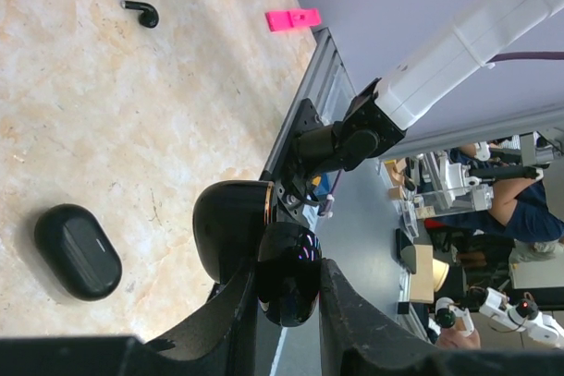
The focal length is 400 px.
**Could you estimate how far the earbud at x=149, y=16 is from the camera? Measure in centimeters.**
~34.3 centimeters

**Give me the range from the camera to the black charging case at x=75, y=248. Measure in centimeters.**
~24.5 centimeters

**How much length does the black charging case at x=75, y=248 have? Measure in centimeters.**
~6.5 centimeters

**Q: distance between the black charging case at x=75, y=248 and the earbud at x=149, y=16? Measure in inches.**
~8.5 inches

